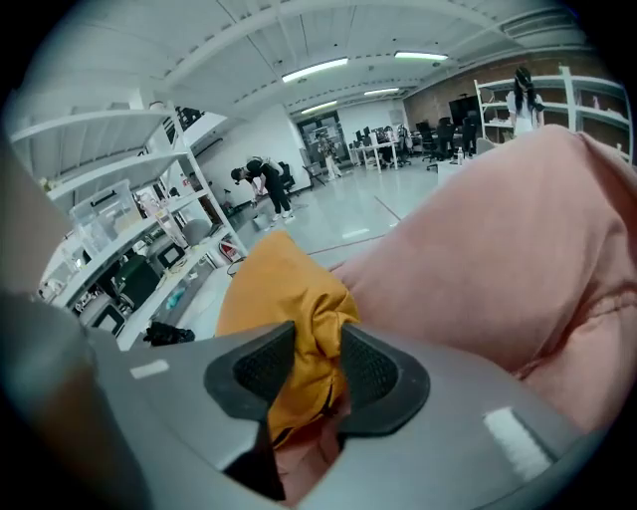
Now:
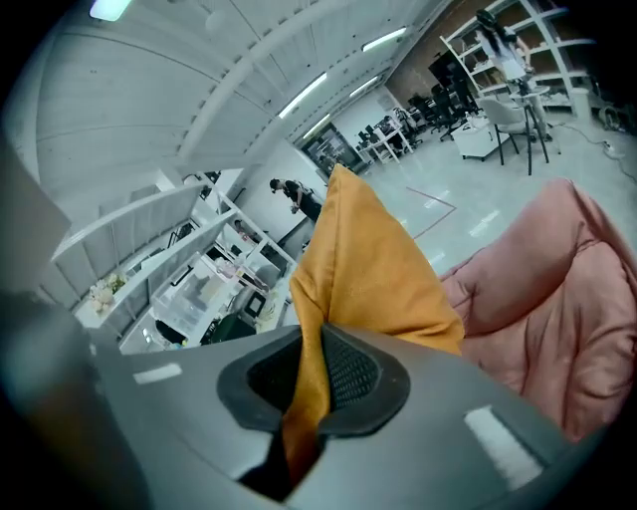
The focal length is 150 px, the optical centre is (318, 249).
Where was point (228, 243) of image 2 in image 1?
[170, 184]
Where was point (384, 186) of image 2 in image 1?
[359, 190]
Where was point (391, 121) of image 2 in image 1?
[390, 132]
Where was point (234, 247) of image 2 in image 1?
[174, 189]
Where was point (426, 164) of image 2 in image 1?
[404, 185]
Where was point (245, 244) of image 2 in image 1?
[183, 189]
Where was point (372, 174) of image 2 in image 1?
[353, 175]
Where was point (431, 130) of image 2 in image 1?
[423, 158]
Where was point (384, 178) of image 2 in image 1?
[362, 183]
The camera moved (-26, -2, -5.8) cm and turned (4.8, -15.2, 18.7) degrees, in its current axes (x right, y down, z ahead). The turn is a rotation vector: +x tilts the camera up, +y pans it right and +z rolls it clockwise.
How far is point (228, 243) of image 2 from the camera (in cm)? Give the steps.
Match in image 1: (170, 184)
Lens distortion: too large to triangulate
Depth ~ 157.5 cm
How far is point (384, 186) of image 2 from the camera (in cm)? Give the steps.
Match in image 1: (359, 190)
Lens distortion: small
Without the rotation = (359, 190) rotated by (-4.8, 15.2, -18.7) degrees = (382, 182)
Parallax in y = 182 - 186 = -4 px, too small to triangulate
Depth ~ 292.2 cm
